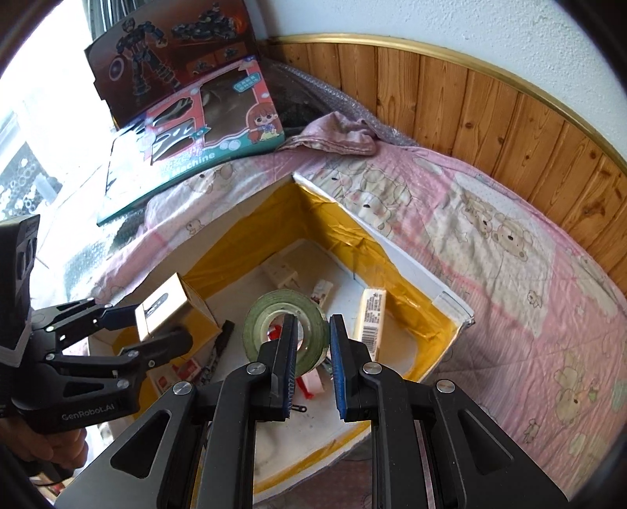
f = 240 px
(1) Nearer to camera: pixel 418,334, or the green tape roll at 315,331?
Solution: That's the green tape roll at 315,331.
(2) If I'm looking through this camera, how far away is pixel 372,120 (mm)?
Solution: 443 millimeters or so.
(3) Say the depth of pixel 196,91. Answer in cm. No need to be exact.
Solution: It's 44 centimeters away.
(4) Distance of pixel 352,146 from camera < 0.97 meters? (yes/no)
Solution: yes
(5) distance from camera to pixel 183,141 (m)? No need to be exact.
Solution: 0.42 meters.
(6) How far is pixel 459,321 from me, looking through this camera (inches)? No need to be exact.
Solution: Somewhere near 6 inches.
